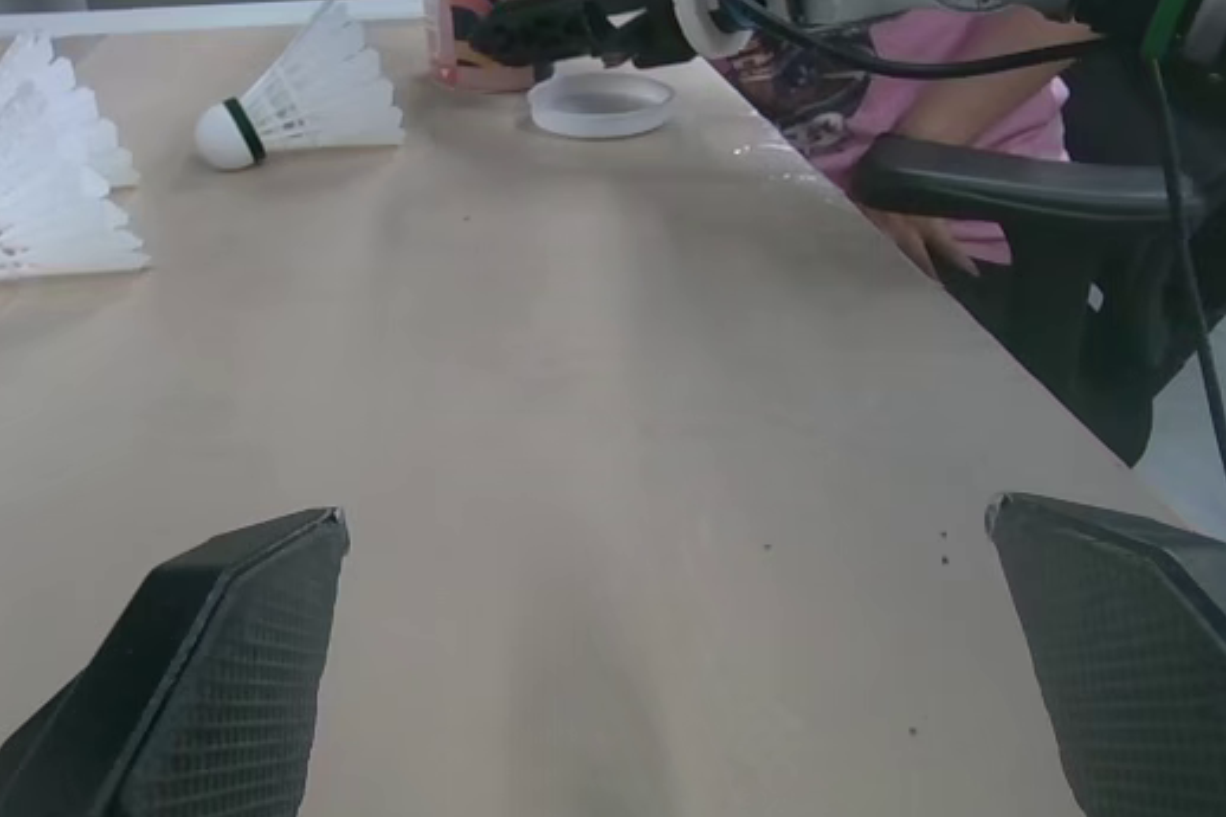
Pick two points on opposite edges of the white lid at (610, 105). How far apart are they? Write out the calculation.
Actual size ≈ 6.6 cm
Opposite edges: (531, 105), (670, 105)
Apparent size = 670 - 531 = 139 px
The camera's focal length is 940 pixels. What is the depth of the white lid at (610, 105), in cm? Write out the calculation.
Distance = focal length × actual size / apparent size = 940 × 6.6 / 139 = 44.6 cm
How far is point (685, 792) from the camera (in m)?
0.151
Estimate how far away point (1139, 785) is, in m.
0.075
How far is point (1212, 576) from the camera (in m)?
0.070
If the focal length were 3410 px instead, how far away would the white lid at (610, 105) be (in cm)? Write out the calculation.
Distance = focal length × actual size / apparent size = 3410 × 6.6 / 139 = 161.9 cm
